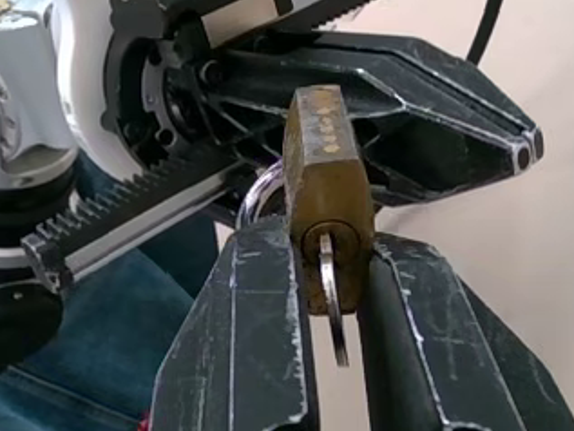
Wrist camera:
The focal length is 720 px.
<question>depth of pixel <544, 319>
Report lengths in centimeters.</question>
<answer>23.4 cm.</answer>
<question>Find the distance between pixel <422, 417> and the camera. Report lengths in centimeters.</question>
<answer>6.3 cm or so.</answer>
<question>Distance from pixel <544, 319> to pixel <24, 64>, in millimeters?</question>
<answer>Close to 184 mm.</answer>
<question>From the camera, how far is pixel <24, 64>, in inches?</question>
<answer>Maybe 8.7 in.</answer>
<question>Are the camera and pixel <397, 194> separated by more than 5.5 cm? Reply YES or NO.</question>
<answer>YES.</answer>
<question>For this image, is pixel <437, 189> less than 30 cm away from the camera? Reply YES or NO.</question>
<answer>YES.</answer>
